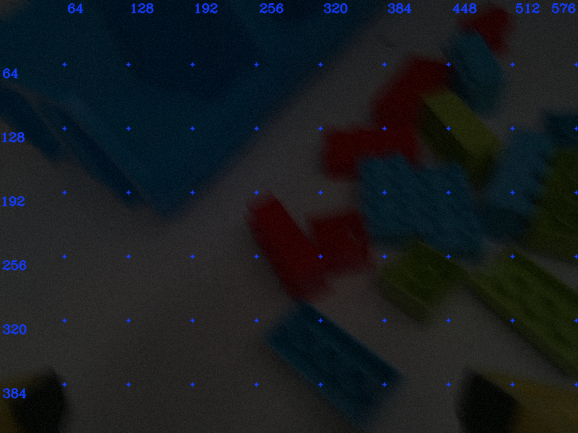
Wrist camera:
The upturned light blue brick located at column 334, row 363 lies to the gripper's right.
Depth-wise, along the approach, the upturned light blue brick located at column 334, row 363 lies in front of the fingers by 85 mm.
